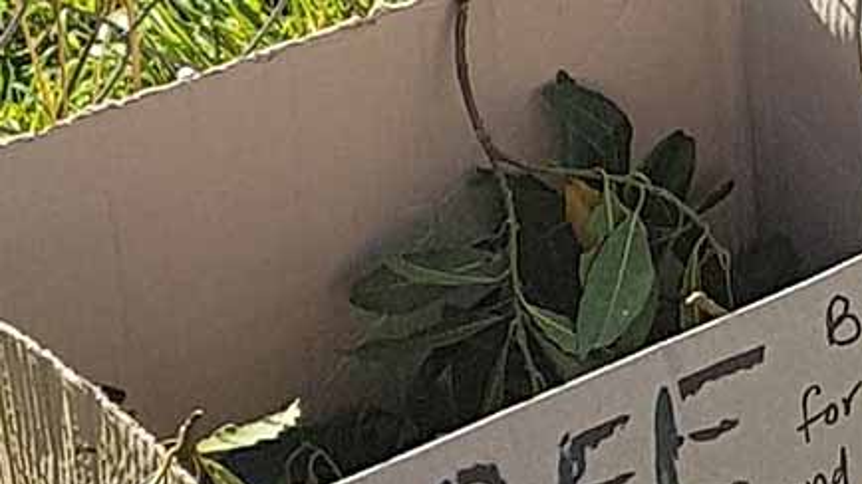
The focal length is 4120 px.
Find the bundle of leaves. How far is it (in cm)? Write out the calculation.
Location: (555, 270)
Opposite edges: (380, 365), (729, 183)
Size in pixels = sqrt((729 - 380)^2 + (365 - 183)^2) = 394 px
Physical size: about 22.1 cm
Depth = focal length * physical size / size in pixels = 4120 * 22.1 / 394 = 231.1 cm
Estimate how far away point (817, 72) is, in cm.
234.9
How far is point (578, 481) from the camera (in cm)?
197.4
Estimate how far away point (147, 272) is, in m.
2.26
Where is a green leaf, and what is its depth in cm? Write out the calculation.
Location: (426, 338)
Opposite edges: (352, 354), (507, 316)
Size in pixels = sqrt((507 - 352)^2 + (354 - 316)^2) = 160 px
Physical size: about 8.9 cm
Depth = focal length * physical size / size in pixels = 4120 * 8.9 / 160 = 229.2 cm
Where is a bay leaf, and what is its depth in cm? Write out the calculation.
Location: (616, 286)
Opposite edges: (588, 354), (638, 213)
Size in pixels = sqrt((638 - 588)^2 + (354 - 213)^2) = 150 px
Physical size: about 8.0 cm
Depth = focal length * physical size / size in pixels = 4120 * 8.0 / 150 = 219.7 cm
